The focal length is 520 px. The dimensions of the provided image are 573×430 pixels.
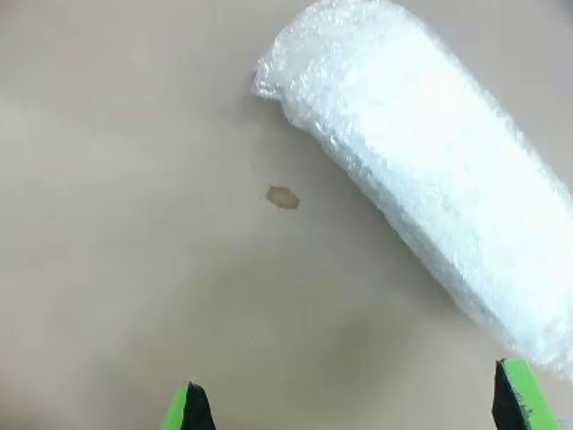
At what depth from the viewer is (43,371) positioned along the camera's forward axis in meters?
0.27

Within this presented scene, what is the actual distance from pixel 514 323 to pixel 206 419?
0.12m

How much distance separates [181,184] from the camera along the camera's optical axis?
0.829 feet

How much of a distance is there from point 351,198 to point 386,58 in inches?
3.76

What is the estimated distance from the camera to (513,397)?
0.371 ft

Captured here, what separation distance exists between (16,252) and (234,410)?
0.488 feet

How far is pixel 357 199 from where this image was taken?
25.0cm

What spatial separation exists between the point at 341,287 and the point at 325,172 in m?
0.06

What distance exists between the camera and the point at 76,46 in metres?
0.24

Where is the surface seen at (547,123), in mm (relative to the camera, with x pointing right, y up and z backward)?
(133, 48, -240)

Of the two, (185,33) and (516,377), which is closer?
(516,377)

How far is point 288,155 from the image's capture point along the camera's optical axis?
24.8cm

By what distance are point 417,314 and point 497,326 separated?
0.07 metres

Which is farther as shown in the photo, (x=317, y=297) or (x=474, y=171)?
(x=317, y=297)

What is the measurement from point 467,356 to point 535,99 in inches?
5.49

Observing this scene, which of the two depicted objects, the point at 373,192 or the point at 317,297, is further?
the point at 317,297

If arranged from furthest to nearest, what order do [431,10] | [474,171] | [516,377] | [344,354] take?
[344,354] → [431,10] → [474,171] → [516,377]

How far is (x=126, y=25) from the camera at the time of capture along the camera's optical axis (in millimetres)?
243

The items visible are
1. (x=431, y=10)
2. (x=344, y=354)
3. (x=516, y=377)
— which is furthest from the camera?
(x=344, y=354)

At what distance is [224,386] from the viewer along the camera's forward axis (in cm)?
26.6

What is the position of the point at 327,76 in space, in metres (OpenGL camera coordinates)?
(0.013, 0.046, -0.167)

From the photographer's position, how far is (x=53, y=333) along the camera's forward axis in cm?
26.7

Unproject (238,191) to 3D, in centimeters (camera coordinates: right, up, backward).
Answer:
(-2.3, 1.2, -25.2)
